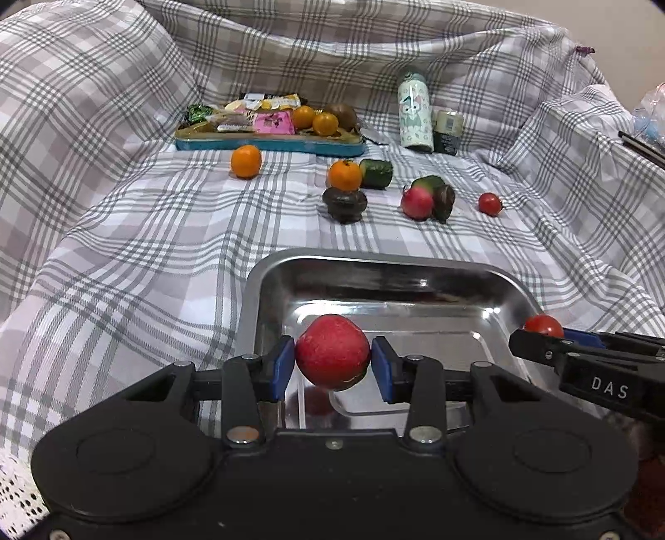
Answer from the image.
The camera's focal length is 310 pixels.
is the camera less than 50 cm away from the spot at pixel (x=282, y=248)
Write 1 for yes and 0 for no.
1
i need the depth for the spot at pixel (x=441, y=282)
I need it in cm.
That's 26.2 cm.
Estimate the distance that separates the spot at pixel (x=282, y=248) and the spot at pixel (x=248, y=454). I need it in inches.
roughly 8.5 in
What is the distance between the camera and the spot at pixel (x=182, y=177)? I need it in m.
Roughly 0.329 m.
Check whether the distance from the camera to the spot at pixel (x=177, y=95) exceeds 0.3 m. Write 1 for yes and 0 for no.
1
